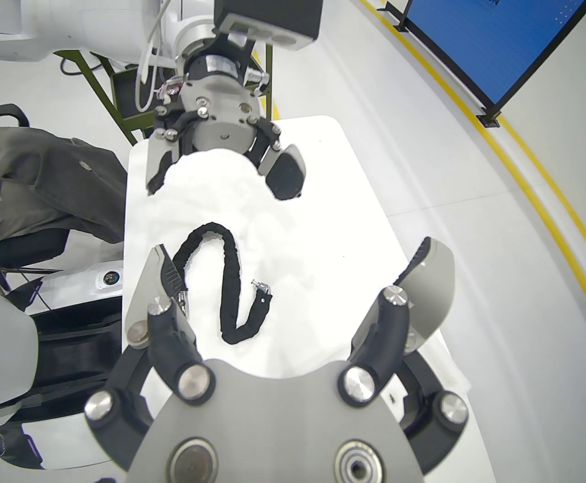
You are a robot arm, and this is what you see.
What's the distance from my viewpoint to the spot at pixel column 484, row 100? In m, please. 1.68
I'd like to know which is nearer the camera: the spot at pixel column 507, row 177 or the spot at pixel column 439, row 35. spot at pixel column 507, row 177
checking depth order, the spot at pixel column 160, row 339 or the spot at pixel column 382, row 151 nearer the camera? spot at pixel column 160, row 339
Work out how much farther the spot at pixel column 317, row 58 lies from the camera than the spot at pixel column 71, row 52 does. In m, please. 1.26
